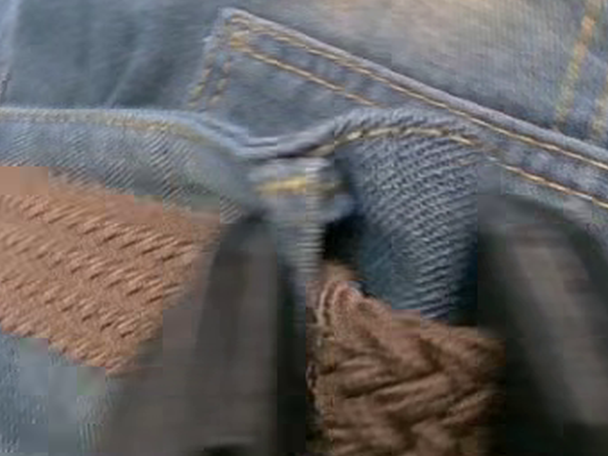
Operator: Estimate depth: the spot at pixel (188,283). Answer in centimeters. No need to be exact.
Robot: It's 8 cm away.
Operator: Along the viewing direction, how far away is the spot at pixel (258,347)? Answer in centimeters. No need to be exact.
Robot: That's 7 cm.
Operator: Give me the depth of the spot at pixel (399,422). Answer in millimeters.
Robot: Close to 73 mm.
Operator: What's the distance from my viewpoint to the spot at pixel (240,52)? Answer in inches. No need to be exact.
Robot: Looks like 5 in.
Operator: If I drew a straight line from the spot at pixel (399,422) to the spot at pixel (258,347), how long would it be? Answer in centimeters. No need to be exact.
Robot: The distance is about 2 cm.
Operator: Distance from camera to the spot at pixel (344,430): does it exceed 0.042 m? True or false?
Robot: true
